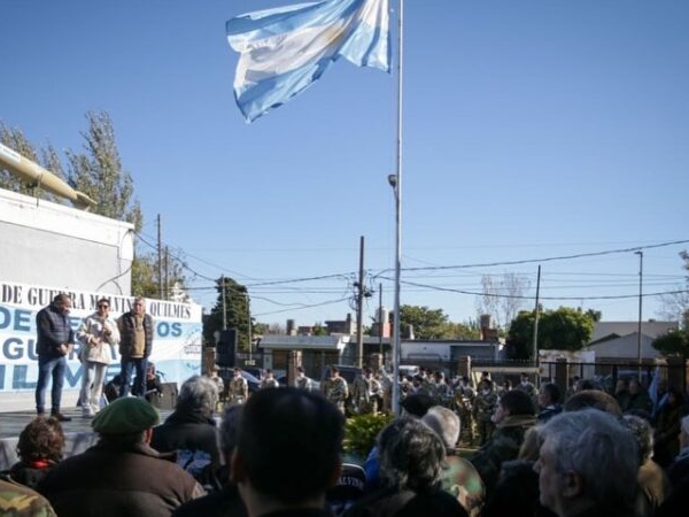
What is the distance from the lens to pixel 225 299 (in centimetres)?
6931

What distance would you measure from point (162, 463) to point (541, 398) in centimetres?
583

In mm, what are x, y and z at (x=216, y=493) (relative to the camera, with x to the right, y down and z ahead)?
(-505, 926, 3262)

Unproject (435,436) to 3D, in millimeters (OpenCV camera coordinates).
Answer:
(459, 895, 4221)

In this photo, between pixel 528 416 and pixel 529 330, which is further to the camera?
pixel 529 330

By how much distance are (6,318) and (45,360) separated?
204 inches

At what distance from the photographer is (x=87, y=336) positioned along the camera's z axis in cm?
1174

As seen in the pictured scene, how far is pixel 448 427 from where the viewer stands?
5305 millimetres

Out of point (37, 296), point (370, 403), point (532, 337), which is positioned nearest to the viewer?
point (37, 296)

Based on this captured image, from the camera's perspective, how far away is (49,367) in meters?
11.0

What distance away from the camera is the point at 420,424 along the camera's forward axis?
427 centimetres

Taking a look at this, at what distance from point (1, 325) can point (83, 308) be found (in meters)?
2.54

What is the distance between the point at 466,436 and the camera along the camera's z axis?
1022 inches

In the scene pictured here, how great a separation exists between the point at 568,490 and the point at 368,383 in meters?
25.5

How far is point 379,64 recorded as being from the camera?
1454 centimetres

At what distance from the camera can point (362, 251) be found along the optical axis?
47.1 metres

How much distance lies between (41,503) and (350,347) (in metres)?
67.2

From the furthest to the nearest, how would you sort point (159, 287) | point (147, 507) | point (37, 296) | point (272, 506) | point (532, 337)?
point (532, 337), point (159, 287), point (37, 296), point (147, 507), point (272, 506)

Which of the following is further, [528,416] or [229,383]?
[229,383]

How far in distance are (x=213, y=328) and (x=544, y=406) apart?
6721 cm

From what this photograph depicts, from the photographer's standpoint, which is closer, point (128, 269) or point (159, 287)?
point (128, 269)

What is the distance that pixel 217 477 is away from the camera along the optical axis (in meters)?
4.94

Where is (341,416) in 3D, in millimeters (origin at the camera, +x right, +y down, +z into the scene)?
(-8, 426, 2248)
